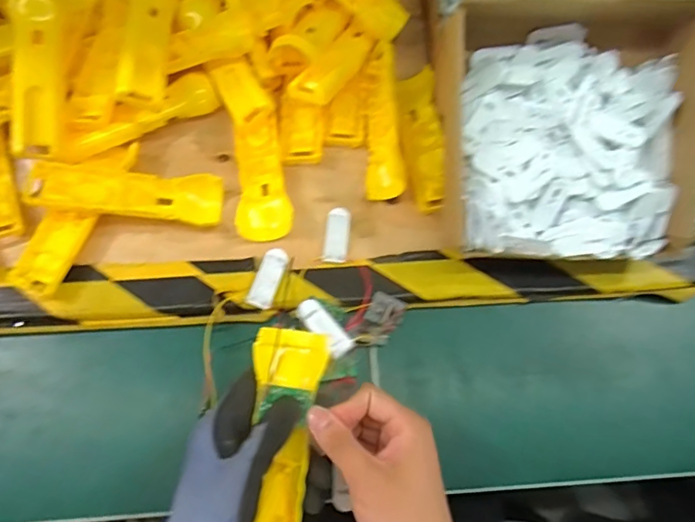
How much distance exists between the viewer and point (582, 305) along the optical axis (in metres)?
0.46

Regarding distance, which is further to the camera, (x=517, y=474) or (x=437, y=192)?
(x=437, y=192)

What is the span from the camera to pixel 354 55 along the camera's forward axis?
499 millimetres

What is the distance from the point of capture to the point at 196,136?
1.645 ft

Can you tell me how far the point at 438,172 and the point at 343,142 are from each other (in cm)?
10.2

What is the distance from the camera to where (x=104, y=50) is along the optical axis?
48.4 cm

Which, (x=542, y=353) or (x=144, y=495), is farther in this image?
(x=542, y=353)

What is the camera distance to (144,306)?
0.43 meters

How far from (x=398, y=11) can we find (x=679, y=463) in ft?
1.65

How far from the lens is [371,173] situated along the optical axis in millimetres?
480

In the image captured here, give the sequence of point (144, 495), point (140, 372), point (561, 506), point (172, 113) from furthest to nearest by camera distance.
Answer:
point (561, 506), point (172, 113), point (140, 372), point (144, 495)

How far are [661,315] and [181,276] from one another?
0.45 meters

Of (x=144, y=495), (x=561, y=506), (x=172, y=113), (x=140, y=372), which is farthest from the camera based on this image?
(x=561, y=506)

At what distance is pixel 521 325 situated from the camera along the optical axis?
0.45 m

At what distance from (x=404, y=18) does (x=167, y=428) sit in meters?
0.46

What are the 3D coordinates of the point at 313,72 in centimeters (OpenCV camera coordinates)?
(-3.2, -18.1, 46.4)

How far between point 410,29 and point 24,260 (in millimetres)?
467

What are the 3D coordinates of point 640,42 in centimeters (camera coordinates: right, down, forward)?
(26.5, -19.7, 43.5)

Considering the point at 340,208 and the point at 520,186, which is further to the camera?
the point at 340,208

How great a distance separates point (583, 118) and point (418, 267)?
19.2 centimetres

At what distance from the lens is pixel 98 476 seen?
0.40 metres

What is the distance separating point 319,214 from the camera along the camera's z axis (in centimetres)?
47.2

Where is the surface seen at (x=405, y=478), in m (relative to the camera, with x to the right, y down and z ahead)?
(0.036, 0.138, 0.305)
